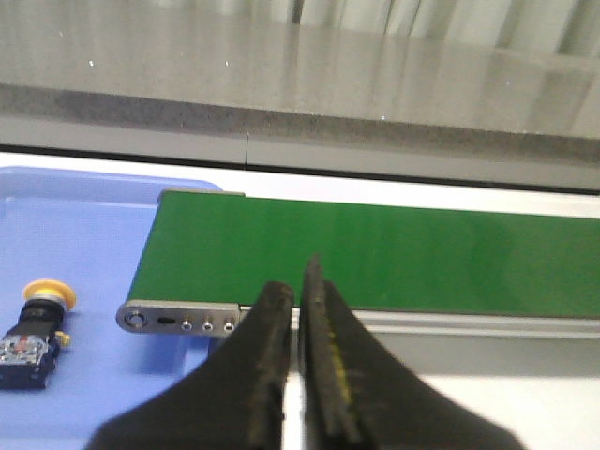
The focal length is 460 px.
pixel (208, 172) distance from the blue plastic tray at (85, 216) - 176 millimetres
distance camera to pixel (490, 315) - 345 millimetres
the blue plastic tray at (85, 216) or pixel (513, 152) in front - The blue plastic tray at (85, 216)
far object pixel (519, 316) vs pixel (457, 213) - Pixel (457, 213)
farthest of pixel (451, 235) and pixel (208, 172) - Pixel (208, 172)
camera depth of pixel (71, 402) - 317 millimetres
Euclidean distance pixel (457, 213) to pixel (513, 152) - 238 millimetres
